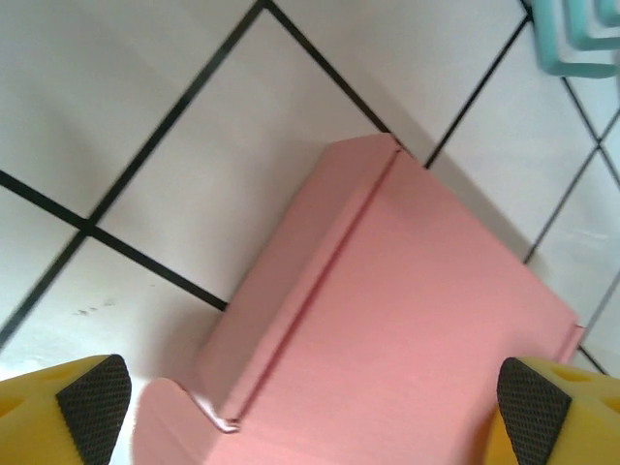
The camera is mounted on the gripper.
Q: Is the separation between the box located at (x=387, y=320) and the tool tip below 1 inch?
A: no
